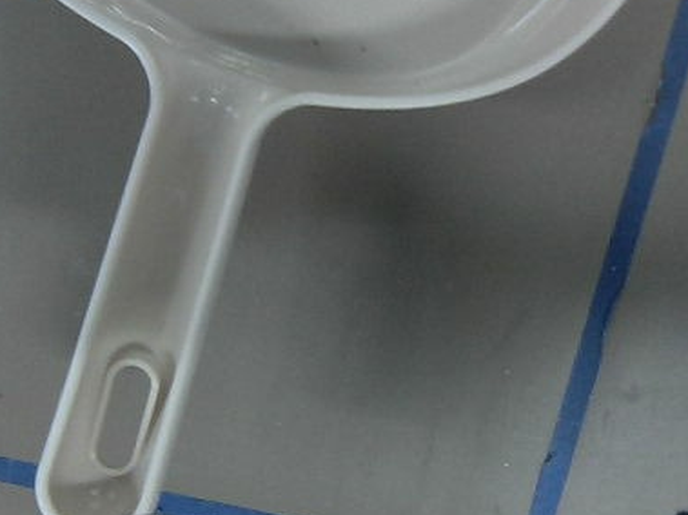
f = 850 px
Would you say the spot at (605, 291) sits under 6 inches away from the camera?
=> no
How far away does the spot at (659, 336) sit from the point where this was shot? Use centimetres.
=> about 31.1 centimetres
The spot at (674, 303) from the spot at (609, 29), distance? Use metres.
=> about 0.101 metres
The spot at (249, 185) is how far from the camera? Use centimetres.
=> about 29.9 centimetres
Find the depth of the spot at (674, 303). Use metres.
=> about 0.310 metres
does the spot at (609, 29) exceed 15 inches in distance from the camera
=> no
